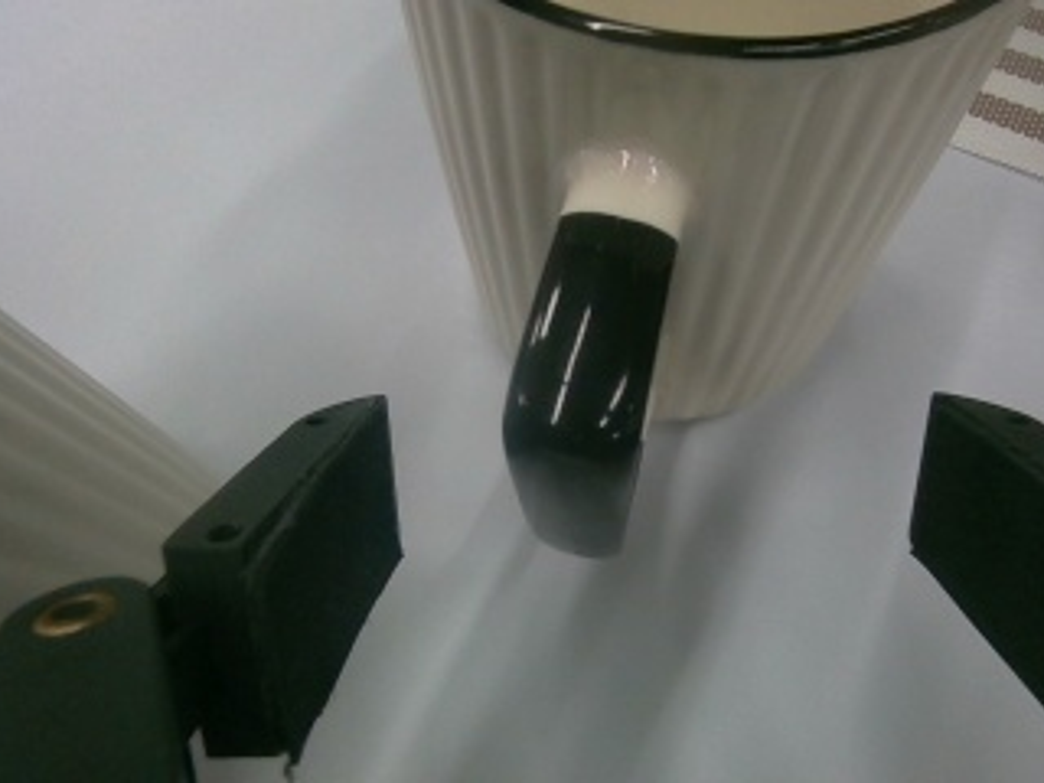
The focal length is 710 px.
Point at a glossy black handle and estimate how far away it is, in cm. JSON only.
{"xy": [588, 344], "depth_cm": 7.4}
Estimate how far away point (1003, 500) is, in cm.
8.0
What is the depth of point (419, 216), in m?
0.181
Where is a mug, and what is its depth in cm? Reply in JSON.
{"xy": [690, 145], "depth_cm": 8.0}
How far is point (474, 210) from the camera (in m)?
0.114
